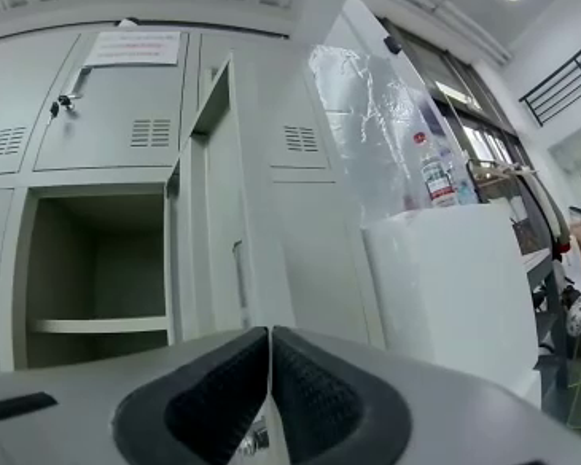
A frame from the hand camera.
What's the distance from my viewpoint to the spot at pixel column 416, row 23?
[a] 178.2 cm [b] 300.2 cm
b

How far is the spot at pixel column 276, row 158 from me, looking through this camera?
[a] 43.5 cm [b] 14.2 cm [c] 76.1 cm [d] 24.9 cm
a

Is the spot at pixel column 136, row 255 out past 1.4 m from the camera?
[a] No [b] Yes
a

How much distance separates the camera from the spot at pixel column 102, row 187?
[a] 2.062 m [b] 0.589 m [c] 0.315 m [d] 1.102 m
c

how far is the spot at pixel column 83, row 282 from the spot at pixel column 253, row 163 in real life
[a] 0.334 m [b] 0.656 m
b

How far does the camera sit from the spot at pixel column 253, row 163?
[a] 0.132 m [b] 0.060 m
a

